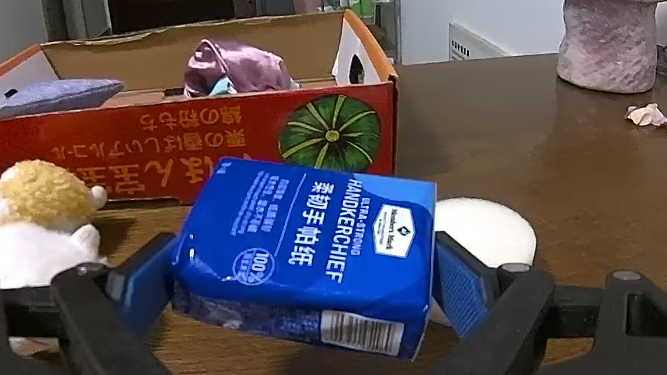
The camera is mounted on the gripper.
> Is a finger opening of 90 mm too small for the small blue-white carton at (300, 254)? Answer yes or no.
No
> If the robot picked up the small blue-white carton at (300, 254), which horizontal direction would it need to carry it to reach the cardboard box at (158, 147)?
Left
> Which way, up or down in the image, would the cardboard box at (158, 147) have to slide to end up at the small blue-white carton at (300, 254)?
Down
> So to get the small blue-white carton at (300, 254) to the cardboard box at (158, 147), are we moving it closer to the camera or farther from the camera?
Farther
